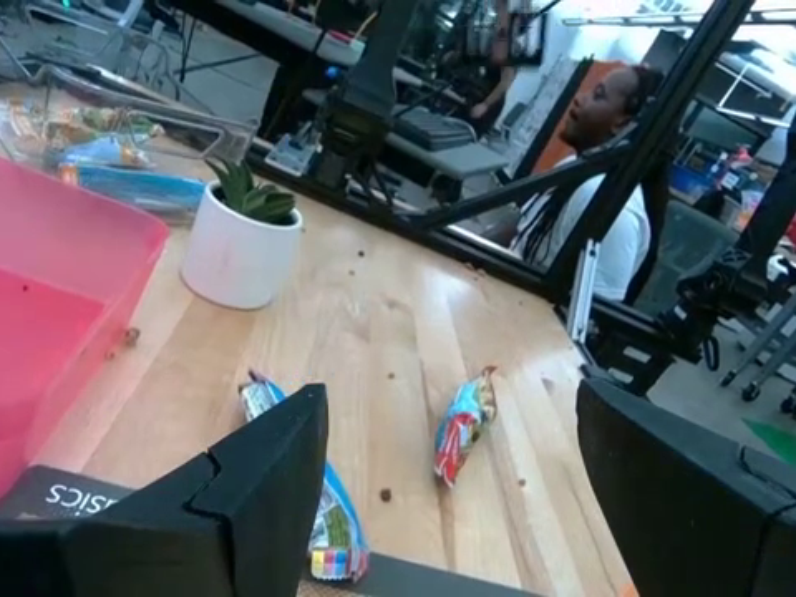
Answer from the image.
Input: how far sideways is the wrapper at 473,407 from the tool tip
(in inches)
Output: 1.6 in to the right
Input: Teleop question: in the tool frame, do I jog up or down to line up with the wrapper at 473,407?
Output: down
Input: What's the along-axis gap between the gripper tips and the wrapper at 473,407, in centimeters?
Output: 23.6 cm
